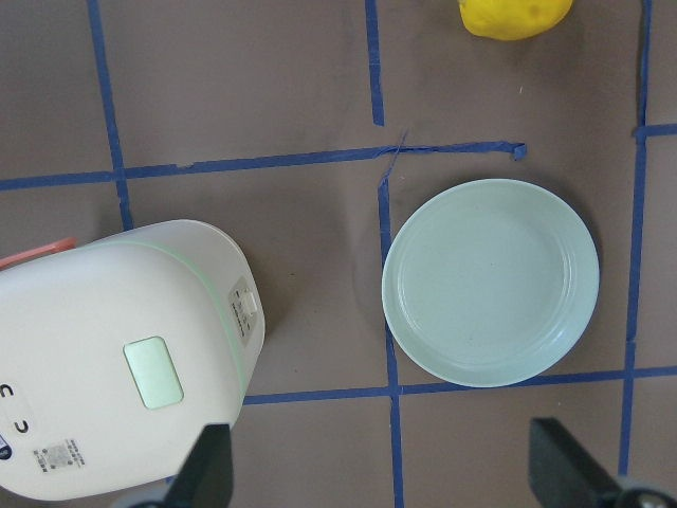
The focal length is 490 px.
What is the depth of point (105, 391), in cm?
30.0
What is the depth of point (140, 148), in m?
0.452
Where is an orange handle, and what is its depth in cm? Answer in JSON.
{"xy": [67, 243], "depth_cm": 33.0}
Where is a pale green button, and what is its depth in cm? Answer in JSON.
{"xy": [149, 360], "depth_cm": 29.6}
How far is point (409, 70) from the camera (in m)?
0.435
